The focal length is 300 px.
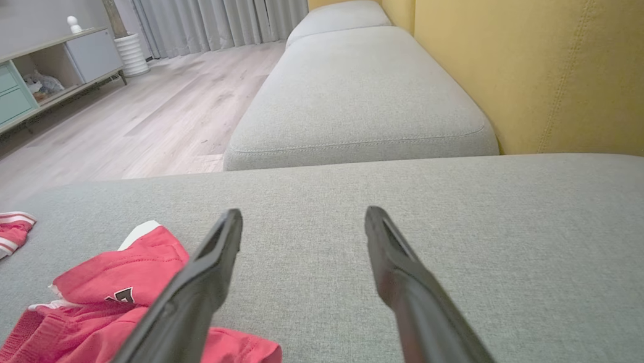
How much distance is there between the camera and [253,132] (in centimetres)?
66.3

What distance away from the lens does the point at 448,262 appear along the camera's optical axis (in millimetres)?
283

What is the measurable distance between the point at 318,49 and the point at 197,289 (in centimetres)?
120.2

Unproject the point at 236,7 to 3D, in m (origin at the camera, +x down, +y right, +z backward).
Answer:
(-1.928, -0.955, -3.373)

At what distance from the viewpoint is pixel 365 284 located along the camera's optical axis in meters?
0.27

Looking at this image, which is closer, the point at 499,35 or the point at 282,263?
the point at 282,263

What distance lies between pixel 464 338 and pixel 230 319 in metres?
0.24

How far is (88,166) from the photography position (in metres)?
1.44

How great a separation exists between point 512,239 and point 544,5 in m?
0.42

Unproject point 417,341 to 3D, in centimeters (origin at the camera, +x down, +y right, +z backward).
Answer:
(3.6, 2.1, -6.8)

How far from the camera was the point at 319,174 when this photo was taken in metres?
0.45

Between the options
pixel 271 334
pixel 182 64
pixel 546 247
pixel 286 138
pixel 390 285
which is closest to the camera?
pixel 390 285

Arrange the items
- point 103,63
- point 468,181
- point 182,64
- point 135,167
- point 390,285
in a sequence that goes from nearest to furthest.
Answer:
point 390,285 < point 468,181 < point 135,167 < point 103,63 < point 182,64

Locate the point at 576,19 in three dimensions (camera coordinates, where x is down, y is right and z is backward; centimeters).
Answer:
(-22.7, 35.7, -44.5)

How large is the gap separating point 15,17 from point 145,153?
1.83 metres

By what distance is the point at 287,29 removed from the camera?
348.0 cm

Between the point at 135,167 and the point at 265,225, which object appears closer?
the point at 265,225

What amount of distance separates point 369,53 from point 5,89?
2198 mm

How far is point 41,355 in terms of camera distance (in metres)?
0.20

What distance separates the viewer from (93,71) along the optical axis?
2.36 m

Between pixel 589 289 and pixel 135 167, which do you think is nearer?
pixel 589 289

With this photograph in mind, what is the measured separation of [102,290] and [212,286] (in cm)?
22.4

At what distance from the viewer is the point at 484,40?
0.70 metres
